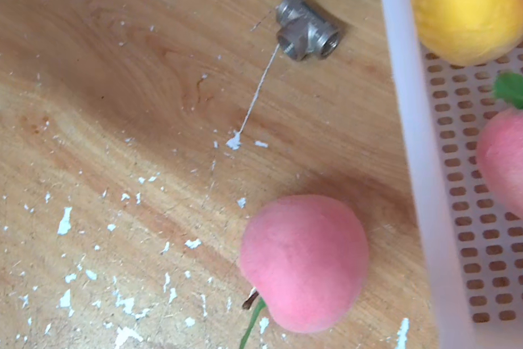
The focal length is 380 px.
What does the small metal fitting @ (x=308, y=33) measure across in centimetres?
Answer:
The small metal fitting @ (x=308, y=33) is approximately 5.2 centimeters in width.
